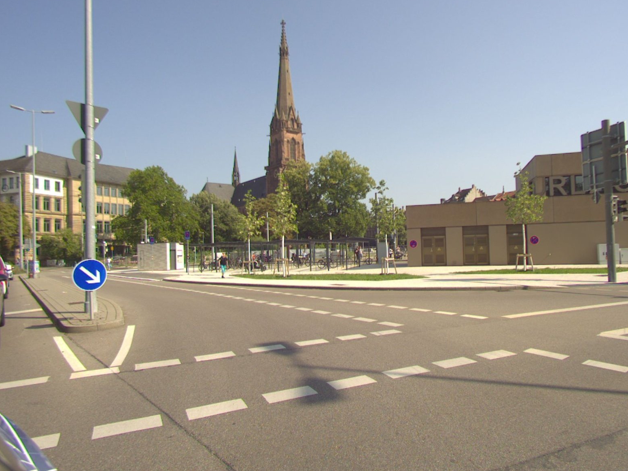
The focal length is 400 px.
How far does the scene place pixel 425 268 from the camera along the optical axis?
28603 mm

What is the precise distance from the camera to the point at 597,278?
16.3m

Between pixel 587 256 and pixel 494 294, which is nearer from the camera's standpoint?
pixel 494 294

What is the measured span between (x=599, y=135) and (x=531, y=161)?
13.4m

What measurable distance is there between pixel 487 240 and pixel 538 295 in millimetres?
18511

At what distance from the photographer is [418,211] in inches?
1178

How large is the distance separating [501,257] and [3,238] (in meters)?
82.9

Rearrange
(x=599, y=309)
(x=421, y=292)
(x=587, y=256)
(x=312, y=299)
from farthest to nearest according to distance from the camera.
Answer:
(x=587, y=256) > (x=421, y=292) > (x=312, y=299) > (x=599, y=309)

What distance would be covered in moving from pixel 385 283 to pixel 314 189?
61.8m

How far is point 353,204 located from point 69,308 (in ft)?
226

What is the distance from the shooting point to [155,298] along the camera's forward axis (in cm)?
1322

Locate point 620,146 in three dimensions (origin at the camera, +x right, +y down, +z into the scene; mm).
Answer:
(11756, -3326, 14867)

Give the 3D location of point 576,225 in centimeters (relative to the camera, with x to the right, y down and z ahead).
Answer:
(1789, -69, 2651)

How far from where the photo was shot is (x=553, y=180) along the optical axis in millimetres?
27261

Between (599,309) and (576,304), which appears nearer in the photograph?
(599,309)

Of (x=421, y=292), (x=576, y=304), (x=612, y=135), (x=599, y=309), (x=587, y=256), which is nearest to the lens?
(x=599, y=309)

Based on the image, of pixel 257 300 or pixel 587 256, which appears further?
pixel 587 256

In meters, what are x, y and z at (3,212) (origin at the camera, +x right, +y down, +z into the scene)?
(-56.65, -4.11, 77.20)

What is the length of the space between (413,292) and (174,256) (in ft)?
117

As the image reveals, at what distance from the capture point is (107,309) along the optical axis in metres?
9.65

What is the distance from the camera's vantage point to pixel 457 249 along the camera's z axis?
95.0 ft

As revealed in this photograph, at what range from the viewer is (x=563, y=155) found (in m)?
26.9

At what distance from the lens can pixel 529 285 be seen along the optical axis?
13551 millimetres
